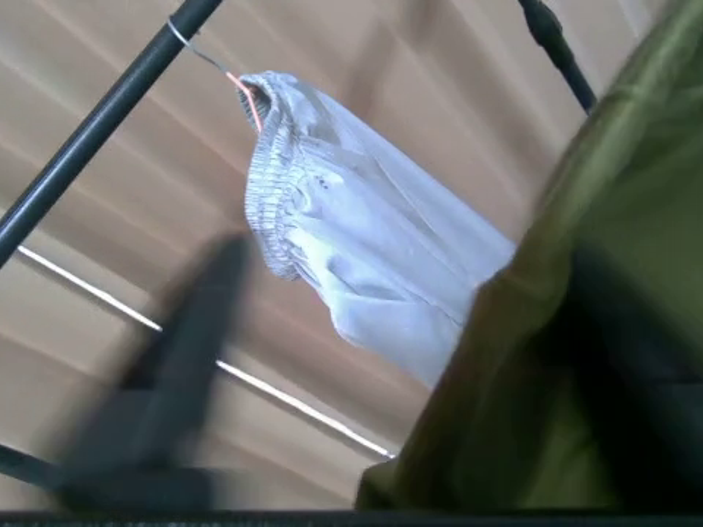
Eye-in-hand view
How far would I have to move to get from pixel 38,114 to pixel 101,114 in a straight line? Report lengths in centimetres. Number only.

27.5

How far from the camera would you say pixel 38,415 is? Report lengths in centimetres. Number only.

66.4

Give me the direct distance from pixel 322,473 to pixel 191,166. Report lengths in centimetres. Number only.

62.1

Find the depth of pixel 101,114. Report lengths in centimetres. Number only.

41.1

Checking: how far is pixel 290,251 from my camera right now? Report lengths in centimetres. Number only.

37.2

